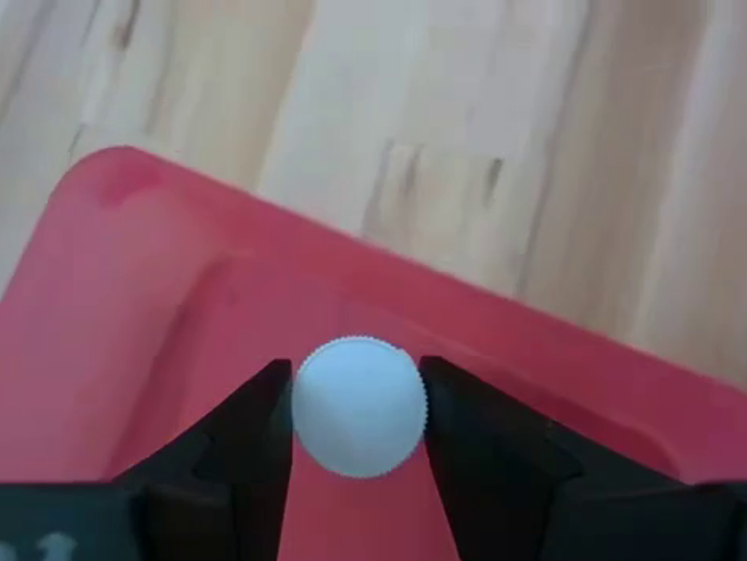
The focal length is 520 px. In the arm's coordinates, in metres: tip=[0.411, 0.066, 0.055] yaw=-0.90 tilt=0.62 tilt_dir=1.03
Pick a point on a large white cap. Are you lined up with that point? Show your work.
Large white cap: at (356, 388)
Where the gripper would land if it went straight down: (354, 380)
Offset right in the image ≈ 0.002 m
Offset up in the image ≈ -0.003 m
Image right, in the arm's axes = (cos(yaw), sin(yaw)) = (cos(-0.90), sin(-0.90)) = (0.622, -0.783)
Image up, in the arm's axes = (-sin(yaw), cos(yaw)) = (0.783, 0.622)
Move = offset right * image right + offset up * image up = 0.002 * (0.622, -0.783) + (-0.003) * (0.783, 0.622) = (-0.001, -0.003) m
New position = tip + move = (0.411, 0.066) + (-0.001, -0.003) = (0.410, 0.063) m
Distance to move = sqrt((-0.001)^2 + (-0.003)^2) = 0.003 m
Lined up (within 0.02 m)? 0.003 < 0.02, so yes
